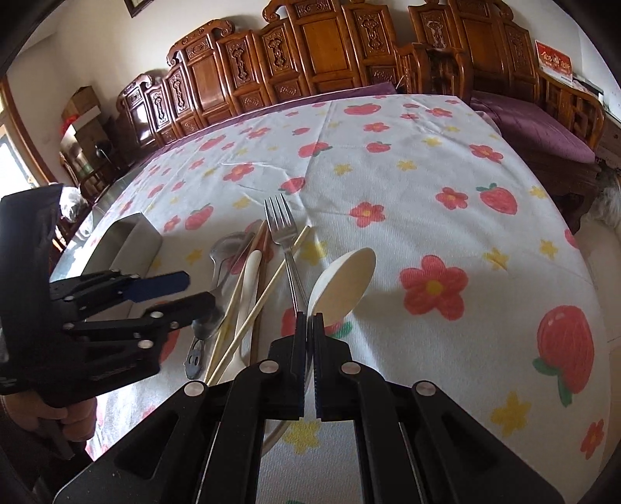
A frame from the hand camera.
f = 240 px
Can you measure the white plastic spoon at pixel (346, 283) to pixel (127, 144)?
Around 87.3 inches.
Could you work out the distance between pixel (292, 385) and pixel (366, 270)?
Around 3.8 inches.
Need the closer of the white plastic spoon at pixel (346, 283) and pixel (127, 144) to the camera.
The white plastic spoon at pixel (346, 283).
